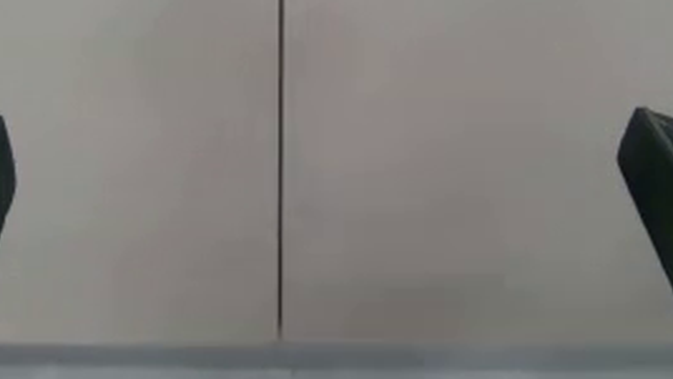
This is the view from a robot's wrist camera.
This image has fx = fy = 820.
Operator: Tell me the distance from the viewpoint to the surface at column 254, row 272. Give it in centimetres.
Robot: 71.4 cm.
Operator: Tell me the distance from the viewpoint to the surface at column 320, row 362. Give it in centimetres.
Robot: 91.4 cm.
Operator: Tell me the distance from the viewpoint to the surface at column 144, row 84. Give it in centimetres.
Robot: 55.7 cm.
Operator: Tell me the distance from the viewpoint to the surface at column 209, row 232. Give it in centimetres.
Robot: 67.1 cm.
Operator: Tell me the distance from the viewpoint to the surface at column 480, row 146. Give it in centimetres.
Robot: 62.3 cm.
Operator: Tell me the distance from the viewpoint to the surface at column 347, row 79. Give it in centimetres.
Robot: 56.7 cm.
